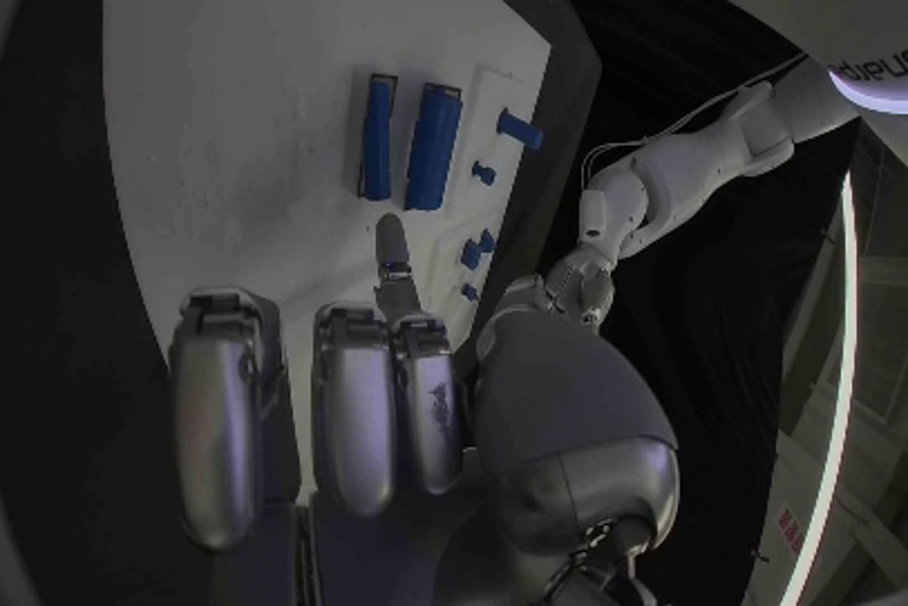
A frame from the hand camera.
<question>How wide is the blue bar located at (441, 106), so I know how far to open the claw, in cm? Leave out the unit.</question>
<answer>3</answer>
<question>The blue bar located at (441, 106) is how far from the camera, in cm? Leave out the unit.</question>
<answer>17</answer>
